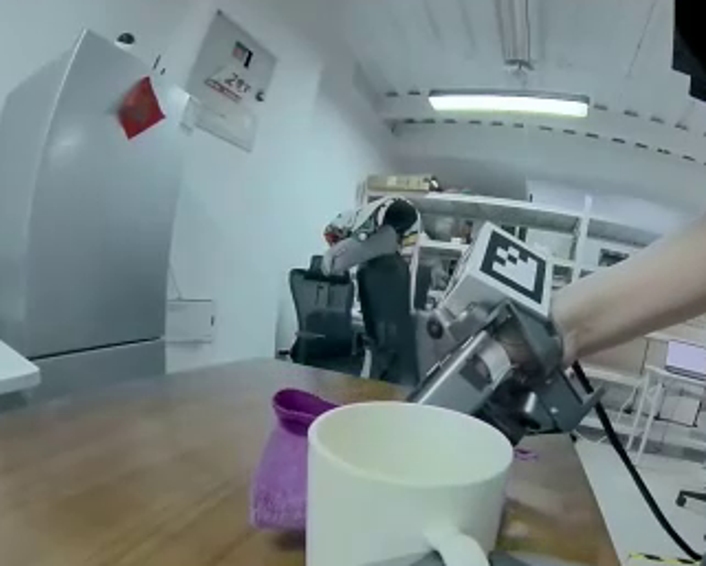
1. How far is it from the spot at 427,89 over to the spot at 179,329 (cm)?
296 cm
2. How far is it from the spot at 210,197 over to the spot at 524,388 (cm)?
189 cm
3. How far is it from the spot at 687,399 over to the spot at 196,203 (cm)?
425 cm
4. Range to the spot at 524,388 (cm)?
21 cm
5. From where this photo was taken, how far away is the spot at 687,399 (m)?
2.05 m
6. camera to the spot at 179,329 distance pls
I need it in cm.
169 cm
